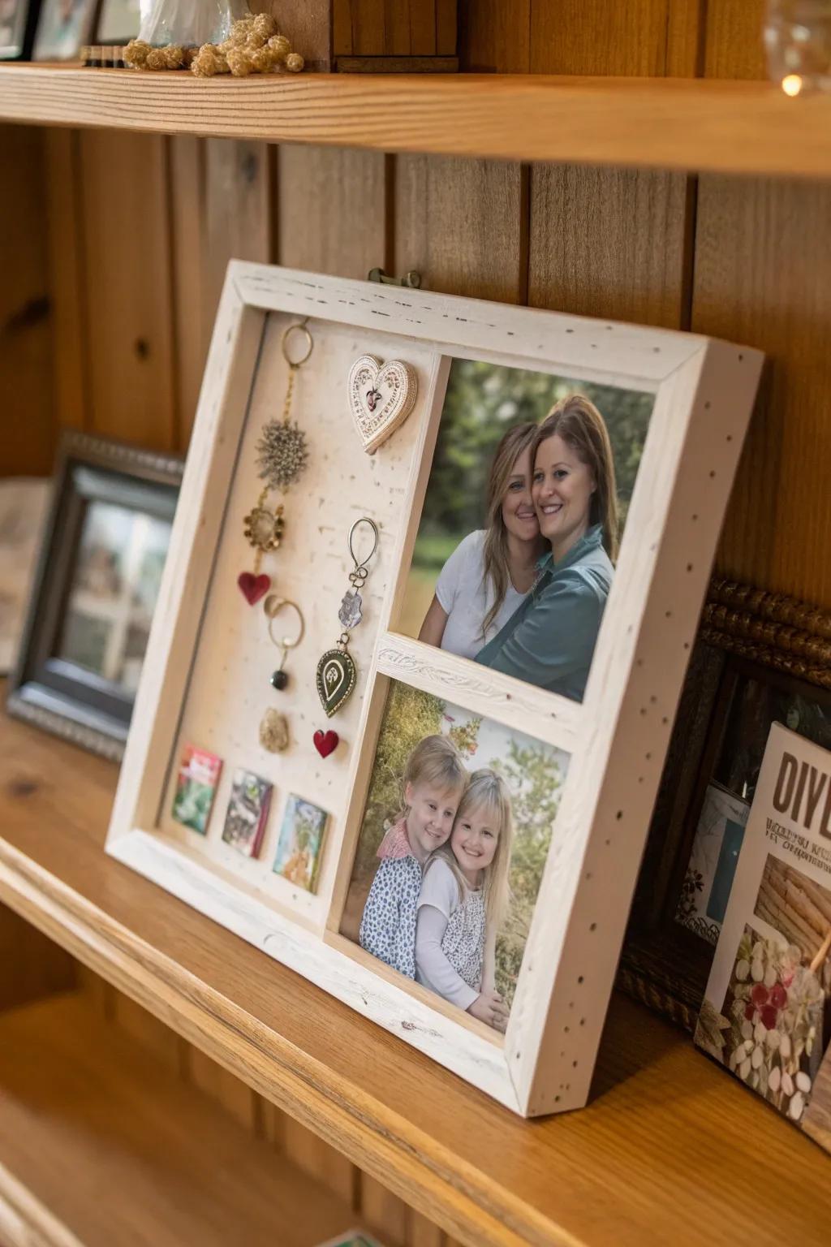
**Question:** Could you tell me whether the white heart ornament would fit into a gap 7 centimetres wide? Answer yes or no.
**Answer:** yes

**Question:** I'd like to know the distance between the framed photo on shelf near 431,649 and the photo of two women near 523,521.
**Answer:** 6.8 centimetres

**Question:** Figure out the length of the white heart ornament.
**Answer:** 4.2 centimetres

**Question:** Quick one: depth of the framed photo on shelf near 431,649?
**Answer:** 86.2 centimetres

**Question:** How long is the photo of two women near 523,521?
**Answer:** 12.1 centimetres

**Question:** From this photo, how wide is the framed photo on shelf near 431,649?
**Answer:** 31.2 centimetres

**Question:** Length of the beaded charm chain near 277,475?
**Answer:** 13.4 centimetres

